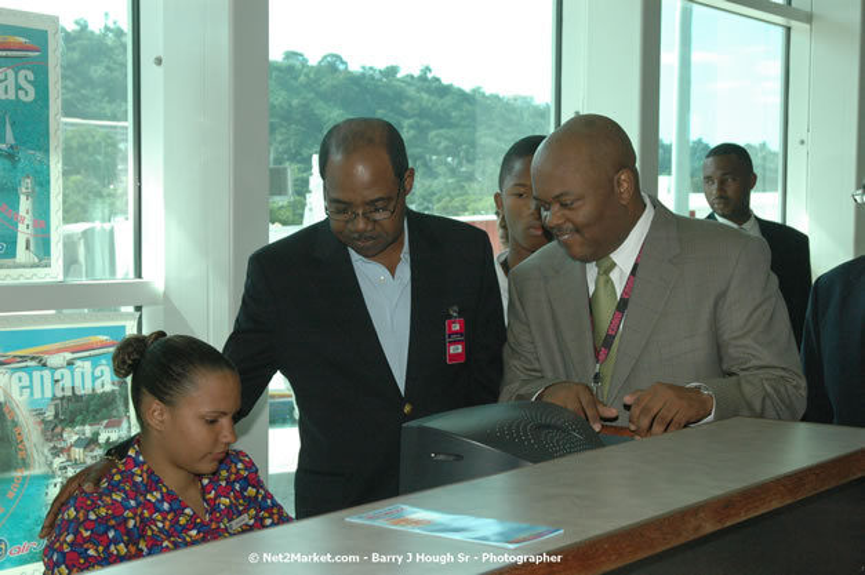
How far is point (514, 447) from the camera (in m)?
1.469
